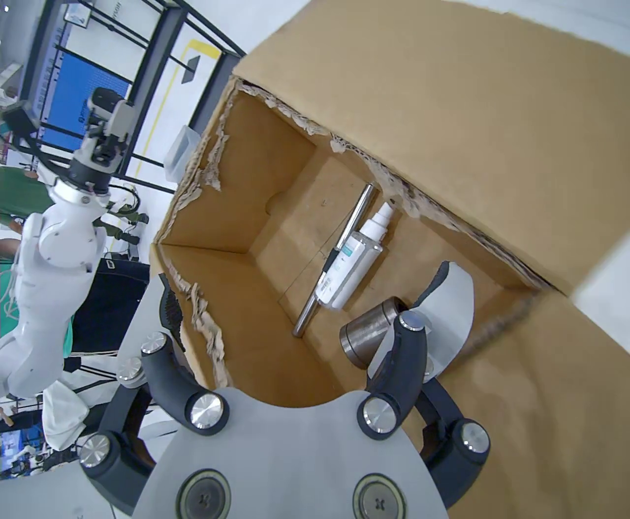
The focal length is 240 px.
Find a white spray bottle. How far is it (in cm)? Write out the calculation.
Location: (362, 247)
Edge pixels: (322, 305), (391, 207)
Span in the image = √((391 - 322)² + (305 - 207)²) = 120 px
Physical span ≈ 14.0 cm
Distance from the camera = focal length × physical span / span in the image = 240 × 14.0 / 120 = 28.0 cm
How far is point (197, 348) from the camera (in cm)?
23.5
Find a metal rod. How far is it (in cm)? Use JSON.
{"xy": [368, 191], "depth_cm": 29.0}
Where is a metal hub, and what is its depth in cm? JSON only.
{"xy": [95, 449], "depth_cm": 6.1}
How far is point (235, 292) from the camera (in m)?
0.324
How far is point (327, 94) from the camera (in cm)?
15.7
